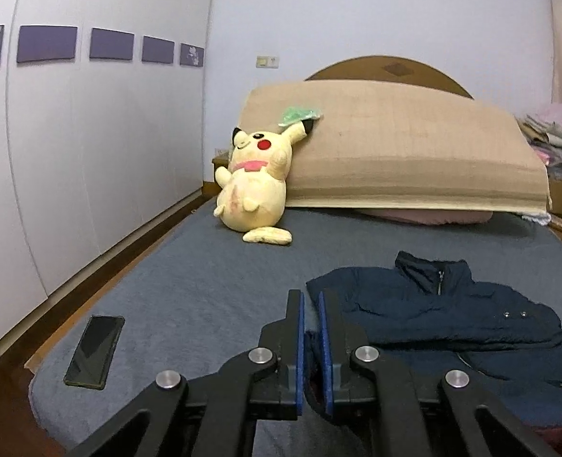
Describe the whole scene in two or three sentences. A bedroom is seen from above a gripper with two blue fingers, facing a bed covered in grey fabric. A dark jacket and a phone lie on the bed, and a yellow plush toy sits near the headboard, where a large beige padded piece is propped. White cabinet doors line the left side, and folded fabrics are piled at the right edge.
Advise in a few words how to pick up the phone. Grip it gently by its edges.
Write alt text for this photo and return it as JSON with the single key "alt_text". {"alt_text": "A gripper with blue fingers over a grey bed holding a navy jacket, a phone and a yellow plush toy"}
How far away from the viewer does the point at pixel (431,216) sit? Don't use digits. Eighty-five centimetres.
What's the distance from my viewpoint to the grey bed at pixel (211,291)? Don't use digits. Fifty-three centimetres.
